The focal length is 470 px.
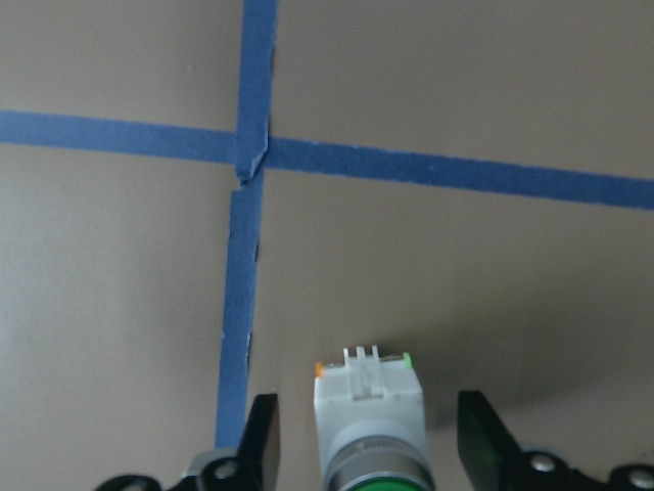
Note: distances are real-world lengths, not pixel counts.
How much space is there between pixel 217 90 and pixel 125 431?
124mm

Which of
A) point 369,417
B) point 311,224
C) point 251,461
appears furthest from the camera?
point 311,224

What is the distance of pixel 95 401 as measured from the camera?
6.57 inches

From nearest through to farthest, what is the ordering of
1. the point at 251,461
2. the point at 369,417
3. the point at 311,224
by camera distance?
the point at 251,461 < the point at 369,417 < the point at 311,224

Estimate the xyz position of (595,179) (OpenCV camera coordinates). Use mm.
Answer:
(87, -21, 156)

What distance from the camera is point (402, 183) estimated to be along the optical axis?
0.510 feet

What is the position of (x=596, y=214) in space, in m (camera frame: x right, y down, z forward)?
(0.088, -0.010, 0.158)

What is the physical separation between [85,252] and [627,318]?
0.19 meters

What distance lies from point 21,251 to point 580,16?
0.641 feet

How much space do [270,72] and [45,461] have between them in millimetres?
160

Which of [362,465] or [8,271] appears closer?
[362,465]

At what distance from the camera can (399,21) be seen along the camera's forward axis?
0.480 feet

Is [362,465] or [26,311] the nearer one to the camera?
[362,465]

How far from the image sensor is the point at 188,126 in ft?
0.50

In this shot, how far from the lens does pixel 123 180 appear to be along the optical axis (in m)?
0.15

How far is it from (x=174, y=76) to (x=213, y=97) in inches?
0.53

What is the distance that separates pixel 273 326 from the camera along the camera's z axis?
163mm

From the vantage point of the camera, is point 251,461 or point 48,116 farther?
point 48,116

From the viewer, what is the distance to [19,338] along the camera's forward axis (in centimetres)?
16.2

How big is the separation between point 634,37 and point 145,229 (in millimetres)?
168

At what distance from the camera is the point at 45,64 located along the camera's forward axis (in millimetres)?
147

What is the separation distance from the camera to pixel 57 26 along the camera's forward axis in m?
0.14

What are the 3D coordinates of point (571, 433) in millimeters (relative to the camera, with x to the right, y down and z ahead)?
(87, 70, 172)
